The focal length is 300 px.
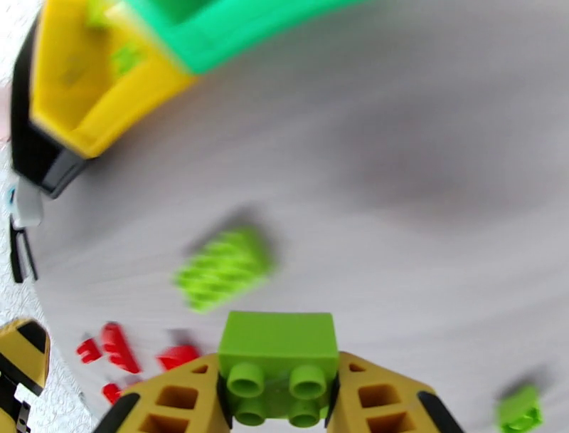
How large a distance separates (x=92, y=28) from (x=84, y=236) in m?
0.220

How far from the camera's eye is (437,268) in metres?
0.131

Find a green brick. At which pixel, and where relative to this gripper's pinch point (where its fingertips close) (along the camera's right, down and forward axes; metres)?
[277,338], offset (-0.004, -0.018, -0.016)

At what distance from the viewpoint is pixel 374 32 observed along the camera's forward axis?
0.119 m

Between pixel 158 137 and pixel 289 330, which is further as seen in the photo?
pixel 158 137

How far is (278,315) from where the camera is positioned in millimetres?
84

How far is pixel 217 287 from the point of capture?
0.555 feet

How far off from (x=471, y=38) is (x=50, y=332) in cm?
90.2

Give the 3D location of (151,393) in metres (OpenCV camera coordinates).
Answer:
(-0.034, 0.044, 0.061)

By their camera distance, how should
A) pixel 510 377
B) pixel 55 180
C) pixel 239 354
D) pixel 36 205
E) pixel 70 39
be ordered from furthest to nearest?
pixel 36 205 → pixel 55 180 → pixel 70 39 → pixel 510 377 → pixel 239 354

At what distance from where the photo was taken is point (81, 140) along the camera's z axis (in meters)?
0.174

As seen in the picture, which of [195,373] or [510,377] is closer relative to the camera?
[195,373]

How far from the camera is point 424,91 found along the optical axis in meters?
0.117

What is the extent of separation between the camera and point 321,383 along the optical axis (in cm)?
6.5

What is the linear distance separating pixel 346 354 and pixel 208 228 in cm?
12.9

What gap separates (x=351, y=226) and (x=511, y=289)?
94 millimetres

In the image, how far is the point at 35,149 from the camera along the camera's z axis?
224 millimetres

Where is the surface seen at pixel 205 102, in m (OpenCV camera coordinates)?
(-0.047, -0.072, 0.171)
